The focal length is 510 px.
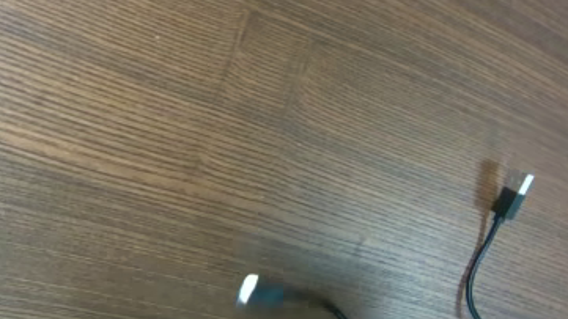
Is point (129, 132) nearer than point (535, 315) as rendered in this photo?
Yes

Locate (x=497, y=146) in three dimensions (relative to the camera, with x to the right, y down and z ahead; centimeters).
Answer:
(12.5, -0.7, 32.5)

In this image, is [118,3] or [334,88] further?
[334,88]

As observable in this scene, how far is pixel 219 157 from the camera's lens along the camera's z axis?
0.247 m

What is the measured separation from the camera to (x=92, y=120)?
0.718 feet

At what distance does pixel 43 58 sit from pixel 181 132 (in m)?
0.069

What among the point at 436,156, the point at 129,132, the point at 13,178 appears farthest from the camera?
the point at 436,156

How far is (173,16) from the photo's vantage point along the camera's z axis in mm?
233

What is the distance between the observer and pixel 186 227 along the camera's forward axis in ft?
0.792

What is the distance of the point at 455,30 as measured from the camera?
30.5 centimetres

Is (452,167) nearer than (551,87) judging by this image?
Yes

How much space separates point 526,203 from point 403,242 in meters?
0.093

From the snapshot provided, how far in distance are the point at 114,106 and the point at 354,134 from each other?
0.127 metres

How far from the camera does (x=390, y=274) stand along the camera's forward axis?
0.975ft

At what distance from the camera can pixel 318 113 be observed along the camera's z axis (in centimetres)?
27.0

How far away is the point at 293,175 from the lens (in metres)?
0.265

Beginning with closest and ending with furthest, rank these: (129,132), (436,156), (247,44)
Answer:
1. (129,132)
2. (247,44)
3. (436,156)

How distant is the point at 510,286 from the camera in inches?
13.36

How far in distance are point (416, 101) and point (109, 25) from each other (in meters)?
0.169

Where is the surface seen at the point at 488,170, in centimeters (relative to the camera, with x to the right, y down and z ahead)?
(12.0, 0.7, 32.3)

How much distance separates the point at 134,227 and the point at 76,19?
3.78 inches

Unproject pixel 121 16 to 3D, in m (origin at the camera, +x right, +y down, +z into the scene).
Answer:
(-0.072, -0.064, 0.222)
